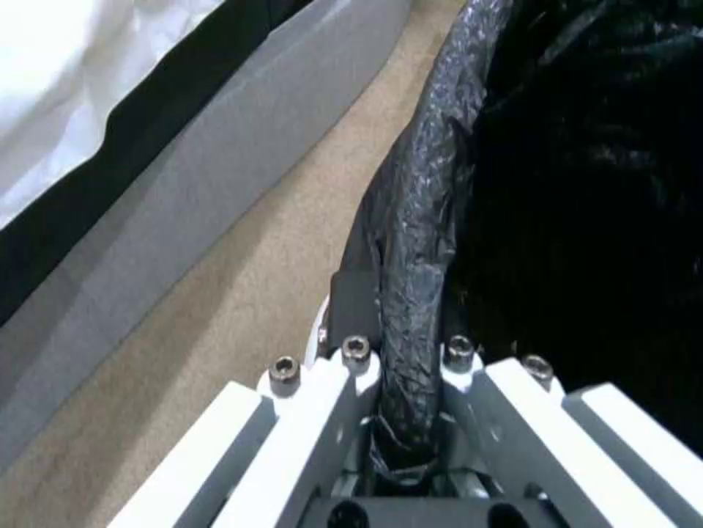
how far away is the point at (148,85) from the camera in this shot
Report lengths in centimeters.
37.5 cm
Please report the distance between the lens and the point at (347,163). Report lengths in centimeters.
69.8 cm
For the point at (279,255) and the point at (209,108), whose distance to the camera is larger?
the point at (279,255)
